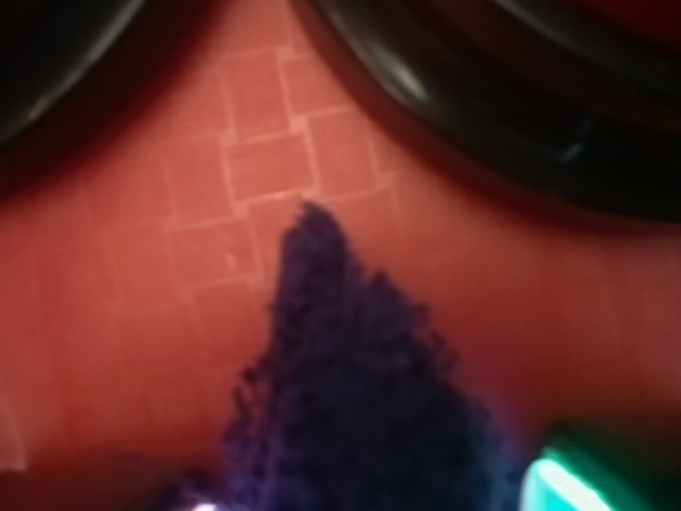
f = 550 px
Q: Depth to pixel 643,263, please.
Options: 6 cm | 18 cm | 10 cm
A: 6 cm
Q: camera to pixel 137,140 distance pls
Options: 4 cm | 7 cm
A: 7 cm
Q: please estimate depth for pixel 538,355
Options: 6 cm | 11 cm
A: 6 cm
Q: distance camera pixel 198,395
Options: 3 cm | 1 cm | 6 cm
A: 6 cm
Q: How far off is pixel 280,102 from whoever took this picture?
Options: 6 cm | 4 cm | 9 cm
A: 6 cm
